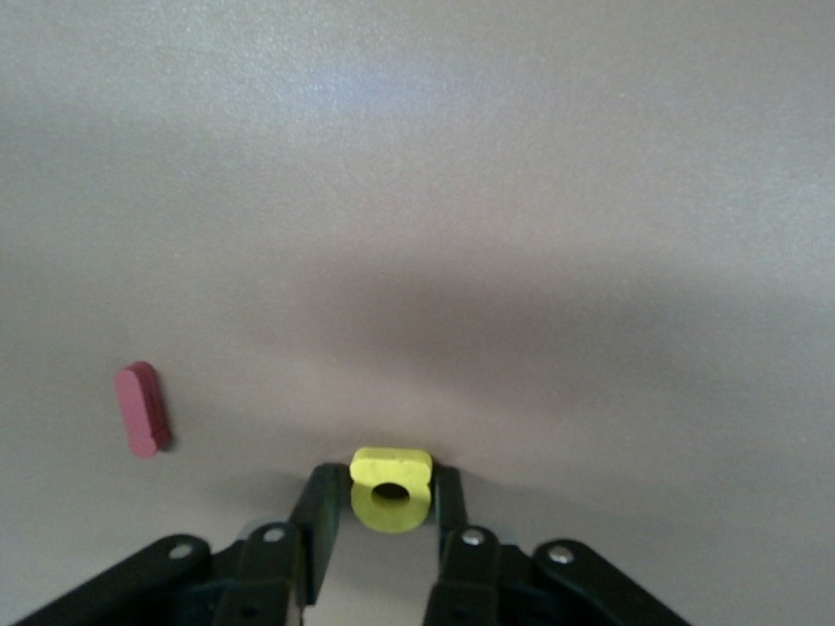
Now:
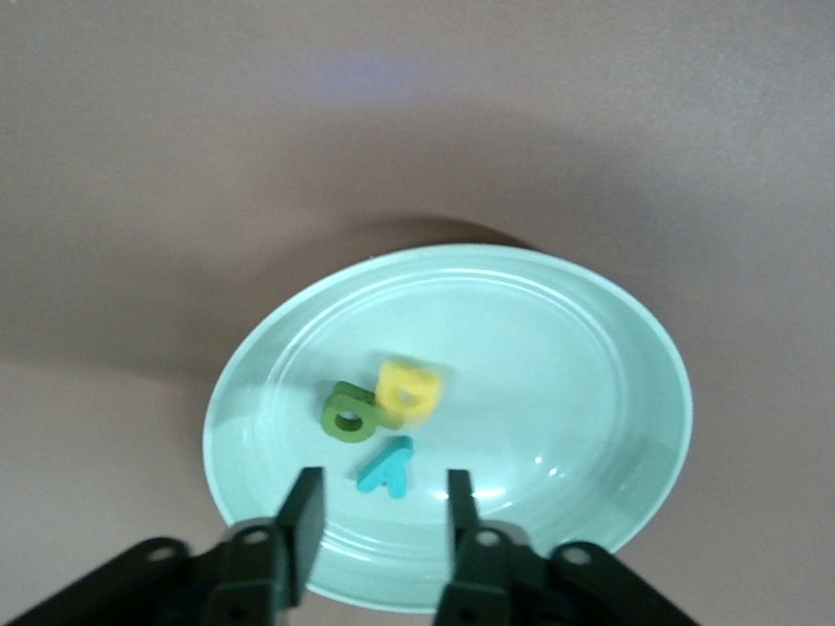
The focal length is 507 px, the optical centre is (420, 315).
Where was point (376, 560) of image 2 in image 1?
out of view
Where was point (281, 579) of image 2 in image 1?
on the gripper
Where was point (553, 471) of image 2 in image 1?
out of view
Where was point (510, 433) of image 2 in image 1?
out of view
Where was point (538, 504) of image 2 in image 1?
out of view
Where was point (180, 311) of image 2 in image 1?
out of view
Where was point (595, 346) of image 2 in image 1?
out of view
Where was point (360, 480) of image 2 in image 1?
out of view
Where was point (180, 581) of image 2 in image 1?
on the gripper
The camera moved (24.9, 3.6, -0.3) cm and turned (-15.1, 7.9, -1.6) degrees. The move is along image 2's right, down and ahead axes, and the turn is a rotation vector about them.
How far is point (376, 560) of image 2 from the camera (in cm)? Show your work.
Same point in image 1: out of view, so can't triangulate
Estimated depth ≈ 25.6 cm
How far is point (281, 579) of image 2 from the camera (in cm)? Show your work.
Same point in image 1: it moves with the camera, so can't triangulate
Estimated depth ≈ 10.8 cm
